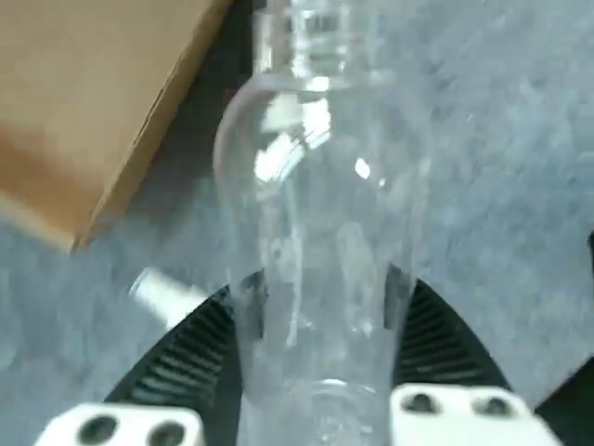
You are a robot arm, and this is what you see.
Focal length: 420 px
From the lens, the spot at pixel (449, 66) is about 18.7 cm away.
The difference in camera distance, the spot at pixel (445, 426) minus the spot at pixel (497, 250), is -13.8 cm.
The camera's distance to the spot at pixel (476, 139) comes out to 19.5 cm.
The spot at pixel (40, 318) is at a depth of 23.6 cm.
